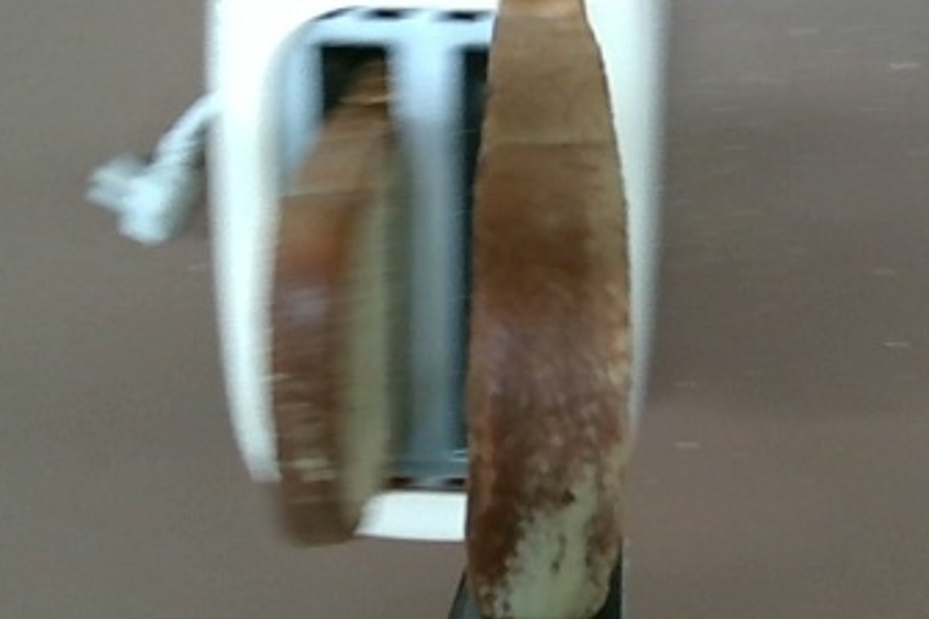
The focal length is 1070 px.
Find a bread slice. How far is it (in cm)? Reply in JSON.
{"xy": [335, 277], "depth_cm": 25.1}
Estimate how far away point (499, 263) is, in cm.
12.4
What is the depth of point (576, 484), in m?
0.121
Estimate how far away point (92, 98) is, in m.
0.471
